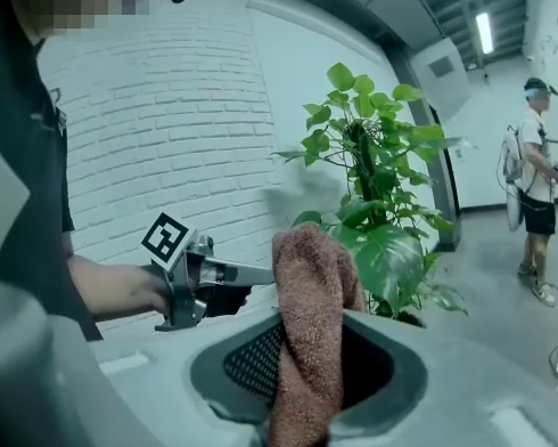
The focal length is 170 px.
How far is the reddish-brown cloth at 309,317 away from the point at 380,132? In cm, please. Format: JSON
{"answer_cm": 76.5}
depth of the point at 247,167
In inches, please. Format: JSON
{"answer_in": 30.0}
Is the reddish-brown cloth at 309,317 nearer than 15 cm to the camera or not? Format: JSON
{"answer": true}
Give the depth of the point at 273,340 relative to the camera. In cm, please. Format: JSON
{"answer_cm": 8.1}
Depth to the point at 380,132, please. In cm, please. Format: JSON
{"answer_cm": 57.8}
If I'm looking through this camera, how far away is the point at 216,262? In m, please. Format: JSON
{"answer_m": 0.225}
